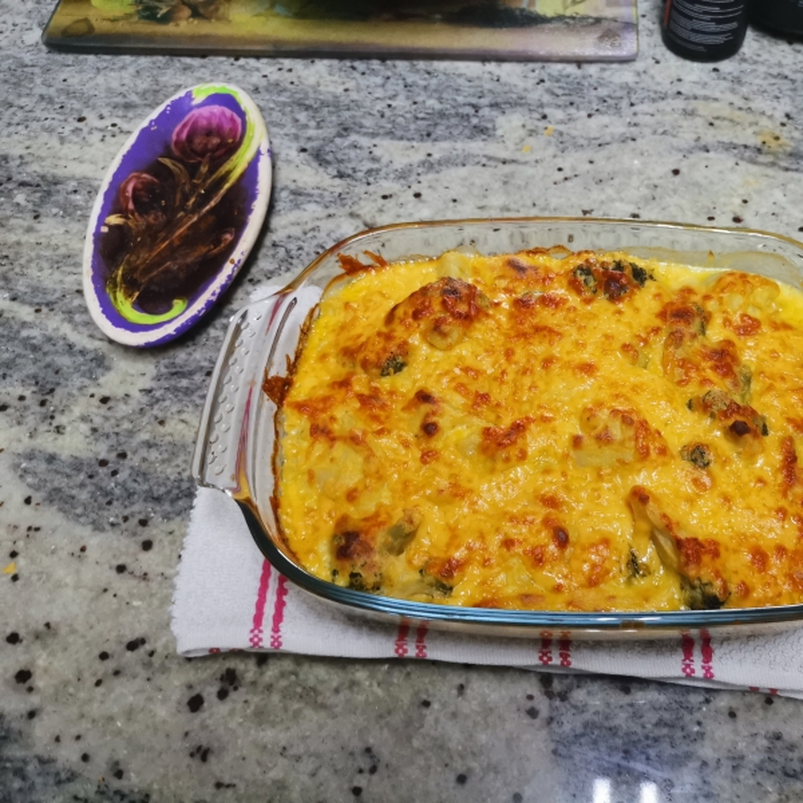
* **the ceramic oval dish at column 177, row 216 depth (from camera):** 0.650 m.
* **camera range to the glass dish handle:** 0.529 m.
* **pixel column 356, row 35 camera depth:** 0.753 m.
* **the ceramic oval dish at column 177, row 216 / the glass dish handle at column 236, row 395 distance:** 0.166 m.
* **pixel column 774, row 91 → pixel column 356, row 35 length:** 0.266 m.
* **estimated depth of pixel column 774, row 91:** 0.697 m.
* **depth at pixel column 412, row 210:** 0.665 m.
